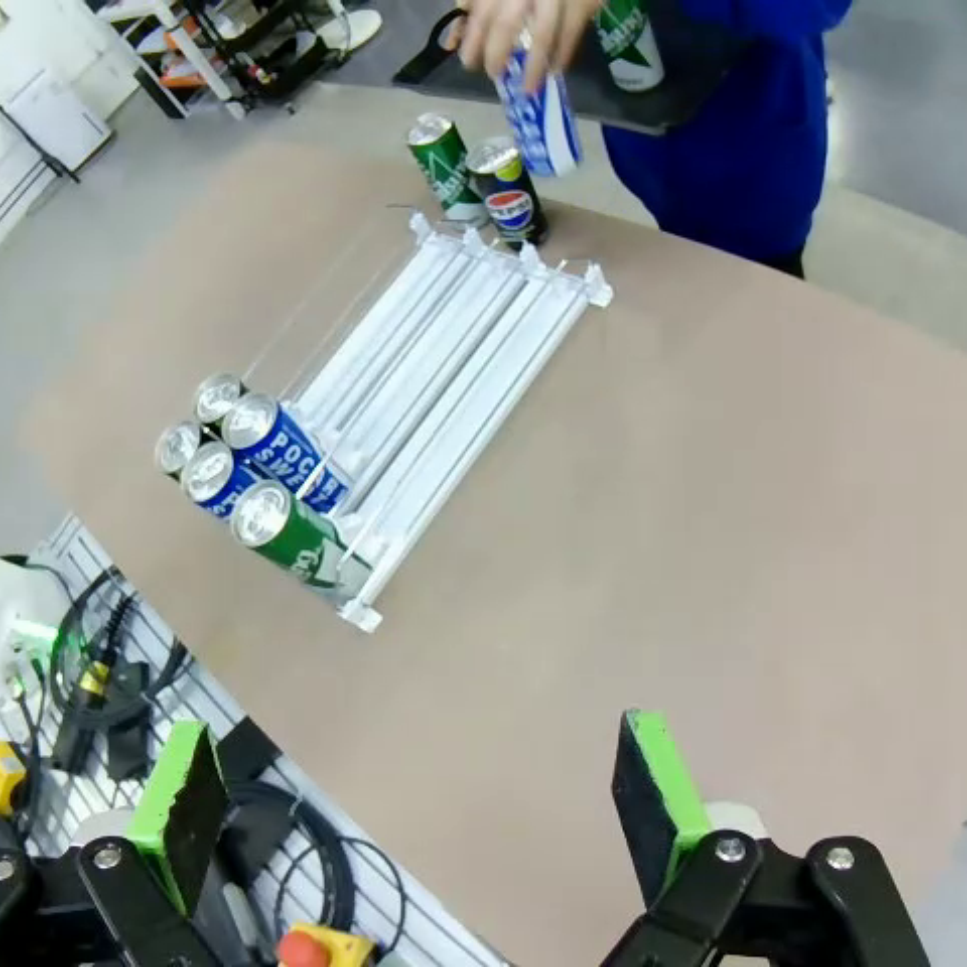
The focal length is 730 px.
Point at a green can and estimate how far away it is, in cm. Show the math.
Location: (274, 522)
Edge pixels: (284, 568), (319, 513)
Span in pixels = √((319 - 284)² + (568 - 513)²) = 65 px
Real span ≈ 4.8 cm
Depth = focal length · real span / span in pixels = 730 · 4.8 / 65 = 53.9 cm
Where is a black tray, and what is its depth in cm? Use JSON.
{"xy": [700, 51], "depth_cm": 57.7}
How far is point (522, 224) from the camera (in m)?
0.672
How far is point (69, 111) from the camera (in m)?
3.347
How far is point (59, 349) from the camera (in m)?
2.719
